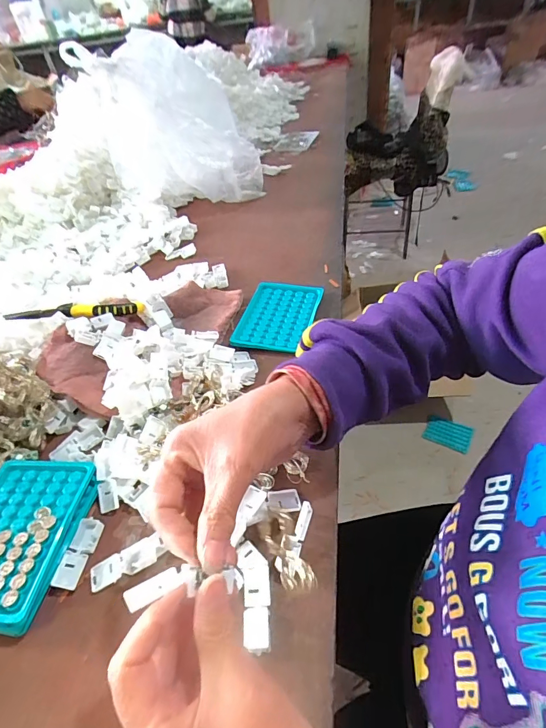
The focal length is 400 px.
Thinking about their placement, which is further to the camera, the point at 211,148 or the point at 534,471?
the point at 211,148

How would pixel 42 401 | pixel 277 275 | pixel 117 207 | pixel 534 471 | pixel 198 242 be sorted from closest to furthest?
pixel 534 471
pixel 42 401
pixel 277 275
pixel 198 242
pixel 117 207

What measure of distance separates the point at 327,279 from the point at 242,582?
42.9 centimetres

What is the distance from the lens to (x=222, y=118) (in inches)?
32.00

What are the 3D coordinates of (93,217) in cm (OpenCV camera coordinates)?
(-35.9, -29.2, 79.3)

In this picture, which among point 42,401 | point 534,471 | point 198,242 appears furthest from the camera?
point 198,242

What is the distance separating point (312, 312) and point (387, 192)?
1.92 metres

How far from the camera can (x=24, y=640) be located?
0.30 meters

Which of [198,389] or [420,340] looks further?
[198,389]

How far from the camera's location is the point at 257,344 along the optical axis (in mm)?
499

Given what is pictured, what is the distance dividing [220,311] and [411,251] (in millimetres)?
1690

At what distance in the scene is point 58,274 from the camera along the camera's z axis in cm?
67.0

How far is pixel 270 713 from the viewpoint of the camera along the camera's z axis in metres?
0.18

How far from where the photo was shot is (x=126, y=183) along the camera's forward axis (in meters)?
0.82

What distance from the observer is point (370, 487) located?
1.13 m

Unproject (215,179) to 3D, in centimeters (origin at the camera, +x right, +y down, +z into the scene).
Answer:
(-10.9, -34.8, 74.8)

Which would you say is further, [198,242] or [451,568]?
[198,242]

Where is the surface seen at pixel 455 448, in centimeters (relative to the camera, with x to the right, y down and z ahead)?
(54.5, 25.2, 118.9)

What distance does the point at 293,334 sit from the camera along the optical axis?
1.671 ft

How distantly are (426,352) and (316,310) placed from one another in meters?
0.24

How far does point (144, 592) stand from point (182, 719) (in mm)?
55

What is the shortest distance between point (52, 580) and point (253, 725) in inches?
8.83

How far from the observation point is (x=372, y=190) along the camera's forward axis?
2.13 m
